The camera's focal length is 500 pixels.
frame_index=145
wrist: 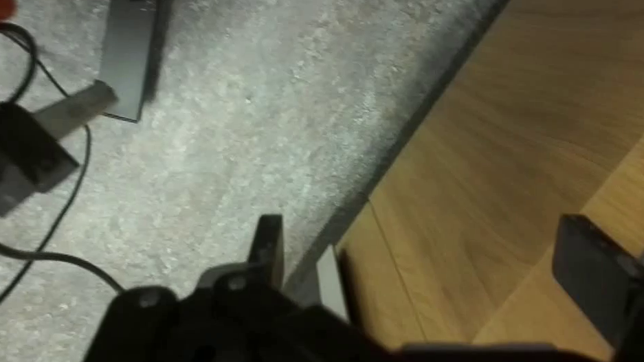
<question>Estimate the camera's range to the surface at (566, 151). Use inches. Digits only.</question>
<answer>18.8</answer>
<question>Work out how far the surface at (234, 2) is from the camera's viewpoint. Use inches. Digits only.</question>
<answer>33.6</answer>
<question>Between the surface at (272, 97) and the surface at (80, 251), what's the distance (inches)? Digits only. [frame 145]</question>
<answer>19.1</answer>
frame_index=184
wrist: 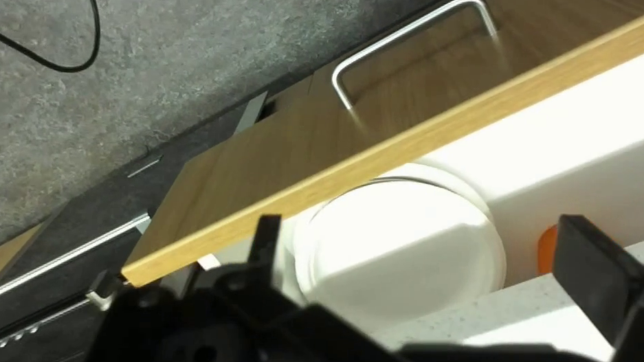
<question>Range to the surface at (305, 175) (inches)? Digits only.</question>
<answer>11.9</answer>
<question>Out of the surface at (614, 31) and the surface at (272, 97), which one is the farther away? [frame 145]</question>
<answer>surface at (272, 97)</answer>
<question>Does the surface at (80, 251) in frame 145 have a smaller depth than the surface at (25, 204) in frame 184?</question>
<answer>yes</answer>
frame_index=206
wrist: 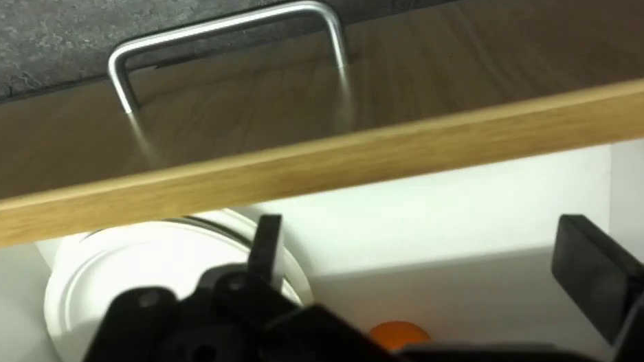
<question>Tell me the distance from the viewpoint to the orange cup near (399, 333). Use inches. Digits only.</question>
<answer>13.8</answer>
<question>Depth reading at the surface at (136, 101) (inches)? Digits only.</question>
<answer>9.4</answer>
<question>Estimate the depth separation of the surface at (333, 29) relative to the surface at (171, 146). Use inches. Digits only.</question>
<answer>1.2</answer>
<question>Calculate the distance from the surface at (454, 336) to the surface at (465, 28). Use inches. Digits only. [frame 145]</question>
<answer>23.9</answer>
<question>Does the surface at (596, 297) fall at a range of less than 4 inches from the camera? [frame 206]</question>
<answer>no</answer>
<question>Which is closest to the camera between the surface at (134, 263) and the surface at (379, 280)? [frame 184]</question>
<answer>surface at (134, 263)</answer>
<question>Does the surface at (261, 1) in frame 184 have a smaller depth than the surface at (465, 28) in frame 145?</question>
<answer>no</answer>
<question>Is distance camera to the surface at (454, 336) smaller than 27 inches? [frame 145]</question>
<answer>yes</answer>
